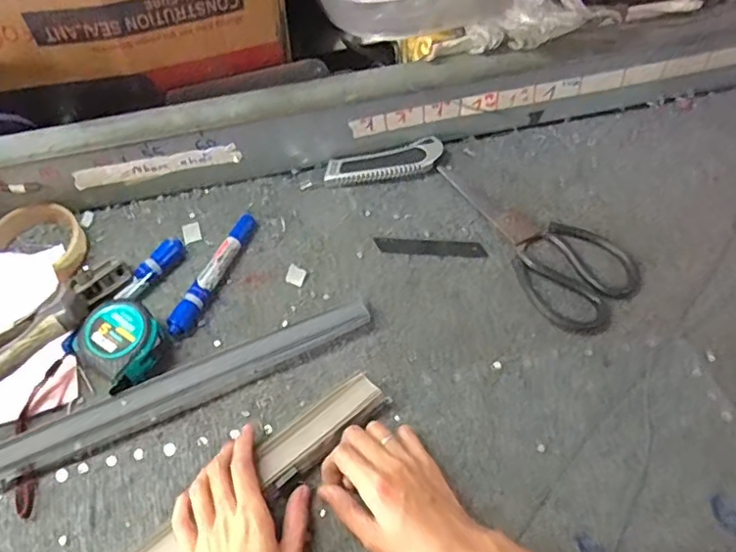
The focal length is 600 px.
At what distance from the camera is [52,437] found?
1.536ft

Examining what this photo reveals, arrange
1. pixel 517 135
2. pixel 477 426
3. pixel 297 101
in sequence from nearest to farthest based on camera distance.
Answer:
1. pixel 477 426
2. pixel 297 101
3. pixel 517 135

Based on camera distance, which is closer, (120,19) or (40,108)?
(120,19)

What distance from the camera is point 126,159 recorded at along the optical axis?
544 millimetres

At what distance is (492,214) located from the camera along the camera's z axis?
22.99 inches

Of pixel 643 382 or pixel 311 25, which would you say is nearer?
pixel 643 382

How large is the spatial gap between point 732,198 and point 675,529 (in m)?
0.32

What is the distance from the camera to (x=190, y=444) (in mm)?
469

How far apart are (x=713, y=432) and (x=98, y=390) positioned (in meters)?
0.49

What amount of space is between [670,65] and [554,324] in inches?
11.87

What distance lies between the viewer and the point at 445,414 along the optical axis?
0.48 m

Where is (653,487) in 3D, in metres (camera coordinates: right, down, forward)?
(0.210, 0.157, 0.462)

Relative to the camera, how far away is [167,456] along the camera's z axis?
1.522 ft

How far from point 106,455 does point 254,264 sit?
20.6 centimetres

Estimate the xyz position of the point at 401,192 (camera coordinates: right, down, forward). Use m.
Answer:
(0.033, -0.082, 0.596)

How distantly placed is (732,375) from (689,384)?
0.120 ft

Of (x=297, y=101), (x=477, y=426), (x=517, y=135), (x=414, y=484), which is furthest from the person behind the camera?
(x=517, y=135)

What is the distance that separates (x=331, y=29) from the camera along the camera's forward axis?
631mm

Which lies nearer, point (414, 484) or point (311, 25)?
point (414, 484)

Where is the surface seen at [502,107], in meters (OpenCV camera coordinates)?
(0.132, -0.167, 0.605)

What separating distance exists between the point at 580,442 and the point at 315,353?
0.22m

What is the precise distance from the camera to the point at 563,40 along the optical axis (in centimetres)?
57.9

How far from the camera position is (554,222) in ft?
1.89
